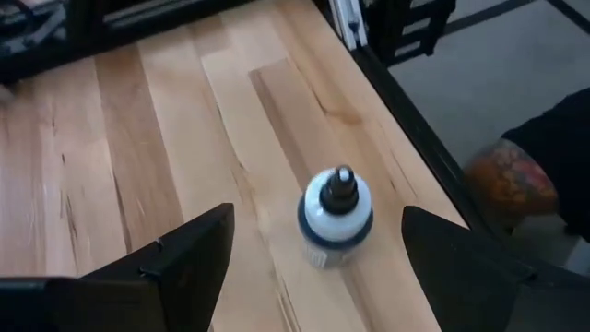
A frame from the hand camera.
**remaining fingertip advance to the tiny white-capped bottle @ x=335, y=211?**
Approximately 0.6 centimetres

